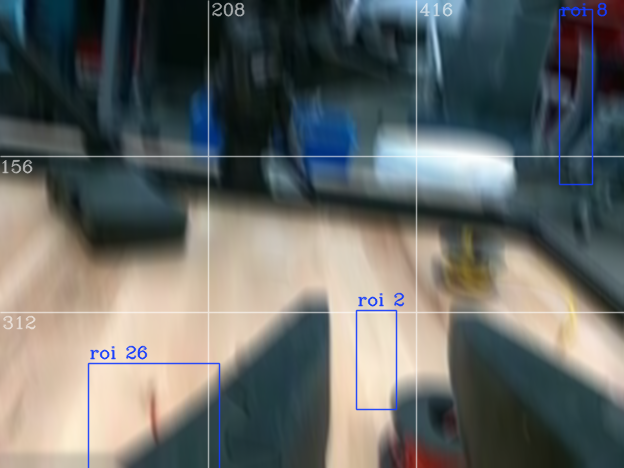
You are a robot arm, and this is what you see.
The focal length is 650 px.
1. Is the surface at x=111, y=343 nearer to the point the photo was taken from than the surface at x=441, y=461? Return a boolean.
False
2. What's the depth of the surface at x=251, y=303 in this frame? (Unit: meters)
0.5
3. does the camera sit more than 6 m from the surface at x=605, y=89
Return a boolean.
False
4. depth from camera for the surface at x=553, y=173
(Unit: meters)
4.1
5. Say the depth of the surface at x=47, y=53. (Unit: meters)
2.4
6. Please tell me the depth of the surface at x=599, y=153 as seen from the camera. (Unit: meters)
3.5
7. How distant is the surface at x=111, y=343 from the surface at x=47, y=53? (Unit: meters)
2.3
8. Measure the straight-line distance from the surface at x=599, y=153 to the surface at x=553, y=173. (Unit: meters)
0.6
